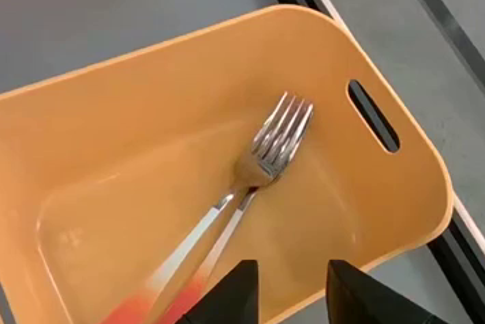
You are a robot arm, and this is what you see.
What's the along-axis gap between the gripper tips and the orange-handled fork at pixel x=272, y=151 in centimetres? 17.1 centimeters.
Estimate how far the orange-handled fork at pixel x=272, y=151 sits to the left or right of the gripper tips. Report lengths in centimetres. 0.4 centimeters left.
